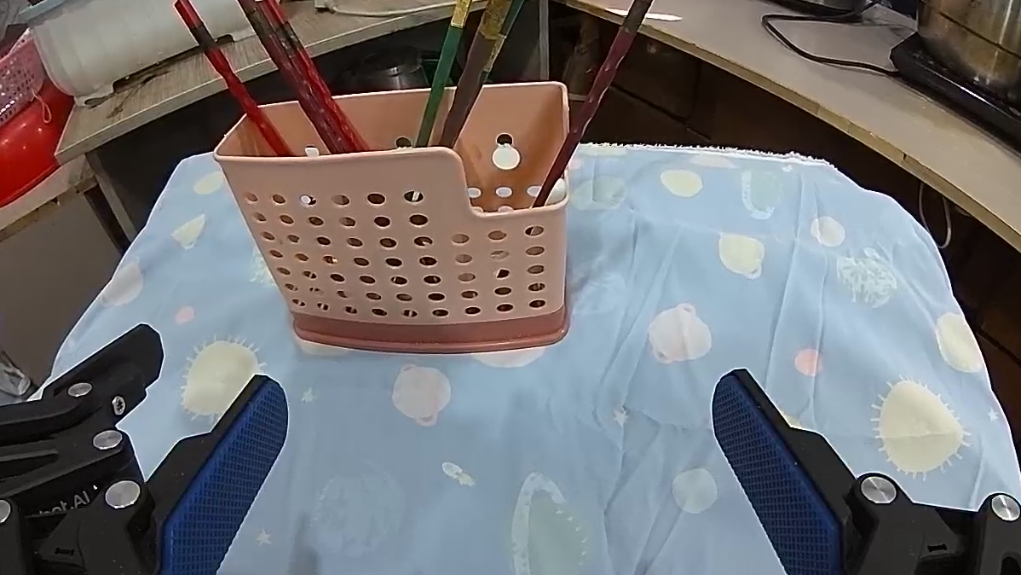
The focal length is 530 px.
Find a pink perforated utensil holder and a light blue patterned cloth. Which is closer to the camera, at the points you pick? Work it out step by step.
Pink perforated utensil holder: pixel (395, 247), depth ≈ 27.2 cm
Light blue patterned cloth: pixel (490, 559), depth ≈ 22.4 cm
Compare the depths: 22.4 < 27.2
Closer: light blue patterned cloth
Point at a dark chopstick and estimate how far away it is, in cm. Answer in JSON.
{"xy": [187, 13], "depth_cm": 24.4}
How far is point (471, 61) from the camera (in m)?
0.206
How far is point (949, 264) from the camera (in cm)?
44.7
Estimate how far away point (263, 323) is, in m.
0.345
